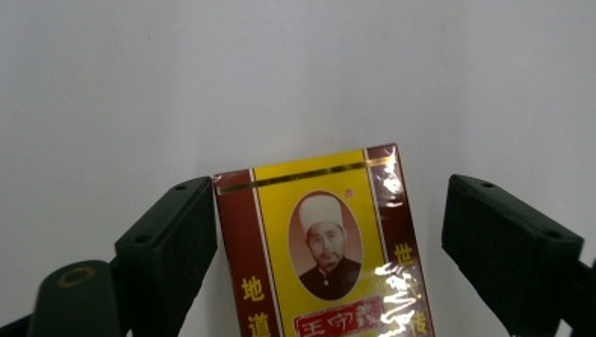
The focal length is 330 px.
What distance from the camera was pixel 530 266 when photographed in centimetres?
6.4

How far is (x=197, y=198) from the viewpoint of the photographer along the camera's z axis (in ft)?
0.292

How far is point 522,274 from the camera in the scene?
66mm

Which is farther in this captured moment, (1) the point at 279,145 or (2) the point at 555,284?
(1) the point at 279,145

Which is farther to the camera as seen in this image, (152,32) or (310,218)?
(152,32)

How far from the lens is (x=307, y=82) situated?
128mm

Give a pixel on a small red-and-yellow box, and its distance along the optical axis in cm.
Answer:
[322,247], 9.9 cm

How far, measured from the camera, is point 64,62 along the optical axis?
11.7cm

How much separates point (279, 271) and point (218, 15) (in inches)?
3.78

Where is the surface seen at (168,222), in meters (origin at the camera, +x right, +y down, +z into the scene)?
(-0.027, 0.011, 0.068)

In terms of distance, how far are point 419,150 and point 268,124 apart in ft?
0.199

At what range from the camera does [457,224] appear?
8.8cm

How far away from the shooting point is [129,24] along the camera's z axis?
121 millimetres

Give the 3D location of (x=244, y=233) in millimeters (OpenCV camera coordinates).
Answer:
(-16, 19, 97)

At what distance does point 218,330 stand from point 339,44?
117 millimetres

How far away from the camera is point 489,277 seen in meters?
0.077

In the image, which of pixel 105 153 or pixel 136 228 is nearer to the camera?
pixel 136 228
